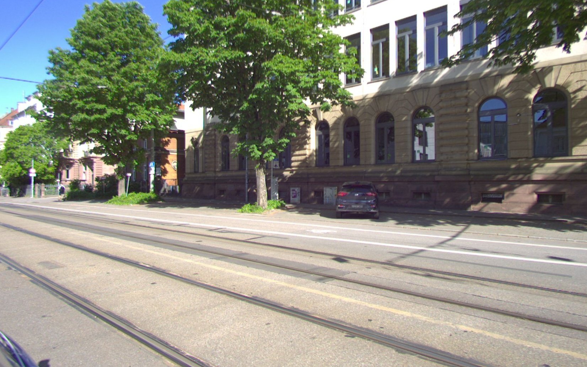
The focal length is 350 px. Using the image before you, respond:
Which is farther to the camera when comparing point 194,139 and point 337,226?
point 194,139

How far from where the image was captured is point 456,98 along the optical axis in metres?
17.4

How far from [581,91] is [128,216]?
20373mm

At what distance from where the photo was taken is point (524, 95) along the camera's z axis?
619 inches

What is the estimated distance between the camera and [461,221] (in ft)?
43.8

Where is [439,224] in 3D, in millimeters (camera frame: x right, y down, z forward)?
(5203, 1419, 12600)

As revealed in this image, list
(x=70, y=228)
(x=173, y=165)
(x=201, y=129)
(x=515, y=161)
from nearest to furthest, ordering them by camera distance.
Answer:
(x=70, y=228) → (x=515, y=161) → (x=201, y=129) → (x=173, y=165)

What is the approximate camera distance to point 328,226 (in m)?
12.4

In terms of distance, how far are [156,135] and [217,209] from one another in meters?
14.9

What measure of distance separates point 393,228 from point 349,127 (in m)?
11.5

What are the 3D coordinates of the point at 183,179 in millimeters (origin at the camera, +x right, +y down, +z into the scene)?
(-12683, -499, 40846)

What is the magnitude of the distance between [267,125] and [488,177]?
10.7 m

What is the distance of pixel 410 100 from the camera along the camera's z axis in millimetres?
19145

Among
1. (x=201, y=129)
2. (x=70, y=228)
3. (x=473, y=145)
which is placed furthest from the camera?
(x=201, y=129)

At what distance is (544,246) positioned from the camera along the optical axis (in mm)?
8267

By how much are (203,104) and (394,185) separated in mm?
11956

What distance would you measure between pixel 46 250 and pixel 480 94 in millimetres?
17906

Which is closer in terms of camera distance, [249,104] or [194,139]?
[249,104]

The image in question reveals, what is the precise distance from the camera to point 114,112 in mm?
23887

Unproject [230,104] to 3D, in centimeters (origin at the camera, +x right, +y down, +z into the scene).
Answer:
(-401, -487, 2241)

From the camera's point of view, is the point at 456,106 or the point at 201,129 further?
the point at 201,129

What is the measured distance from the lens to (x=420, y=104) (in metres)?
18.8

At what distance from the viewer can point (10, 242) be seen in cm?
903
